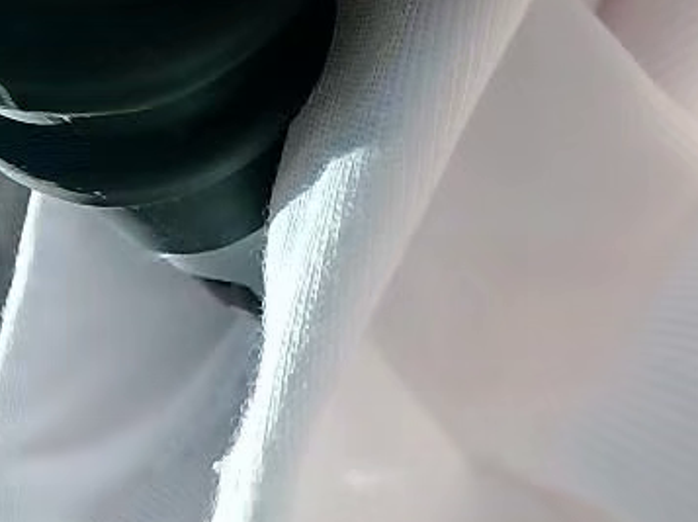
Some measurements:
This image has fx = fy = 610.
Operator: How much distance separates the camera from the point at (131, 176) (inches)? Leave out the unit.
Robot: 2.5
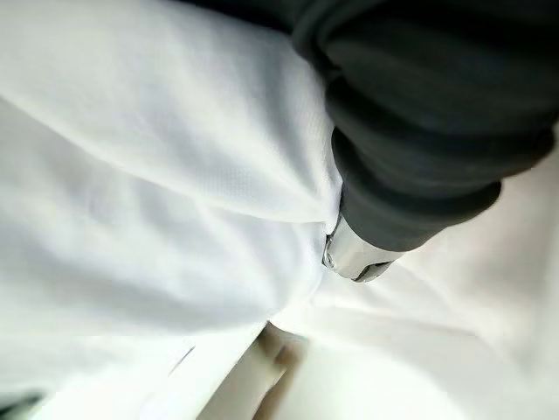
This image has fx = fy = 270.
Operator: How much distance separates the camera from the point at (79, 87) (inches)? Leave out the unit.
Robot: 3.0
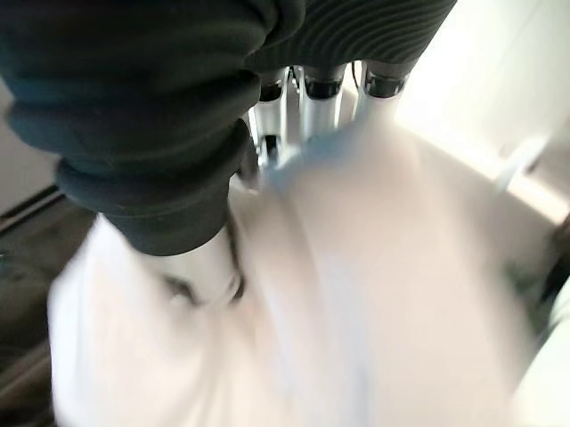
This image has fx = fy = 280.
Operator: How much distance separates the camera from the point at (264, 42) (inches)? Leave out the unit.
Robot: 1.8
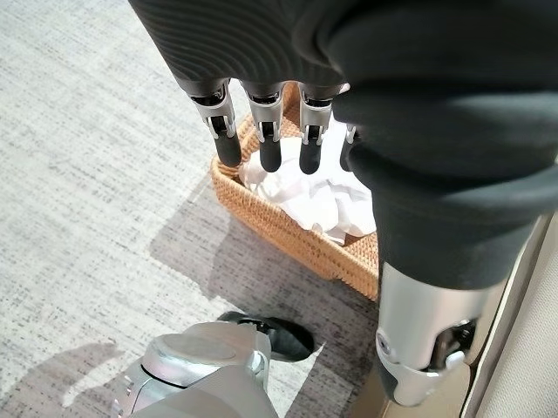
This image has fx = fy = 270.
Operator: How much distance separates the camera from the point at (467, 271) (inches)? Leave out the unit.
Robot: 2.4
